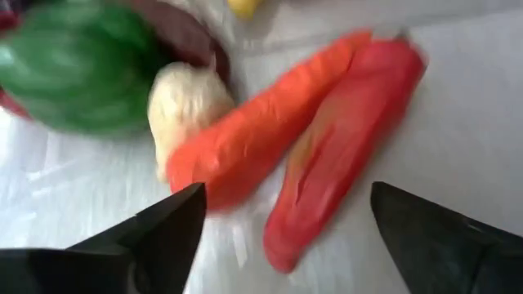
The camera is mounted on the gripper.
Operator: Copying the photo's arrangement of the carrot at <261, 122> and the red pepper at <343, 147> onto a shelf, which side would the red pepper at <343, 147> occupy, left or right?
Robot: right
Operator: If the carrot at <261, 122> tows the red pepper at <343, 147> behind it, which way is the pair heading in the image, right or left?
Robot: left
